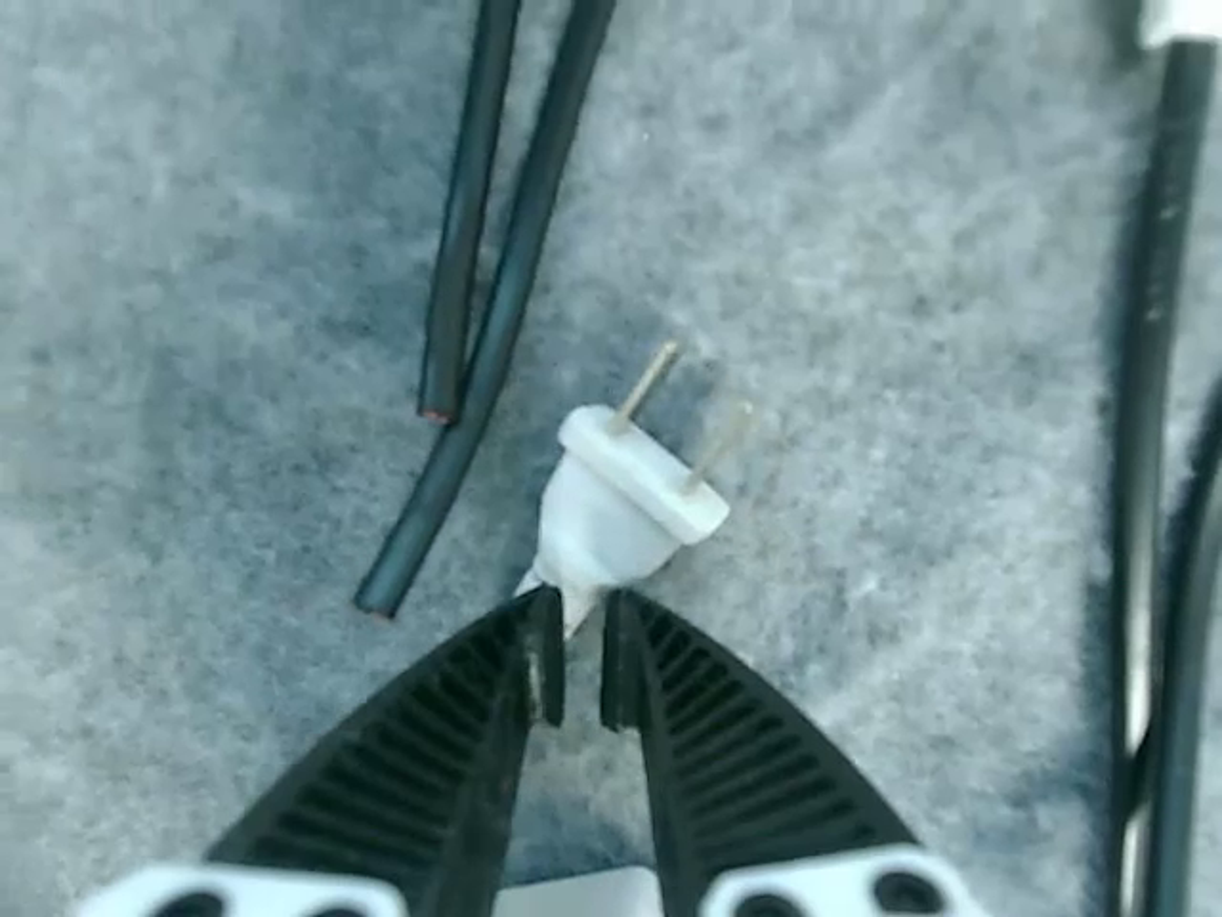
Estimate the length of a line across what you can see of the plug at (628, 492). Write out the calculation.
Real span ≈ 2.8 cm
Edge pixels: (571, 411), (673, 555)
Span in pixels = √((673 - 571)² + (555 - 411)²) = 176 px
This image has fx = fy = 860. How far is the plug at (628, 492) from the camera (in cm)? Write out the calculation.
Depth = focal length × real span / span in pixels = 860 × 2.8 / 176 = 13.7 cm
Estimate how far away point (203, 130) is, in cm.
15.6
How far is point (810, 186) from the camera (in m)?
0.134
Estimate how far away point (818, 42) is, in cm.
13.2
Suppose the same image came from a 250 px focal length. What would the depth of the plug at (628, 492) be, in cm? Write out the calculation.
Depth = focal length × real span / span in pixels = 250 × 2.8 / 176 = 4.0 cm
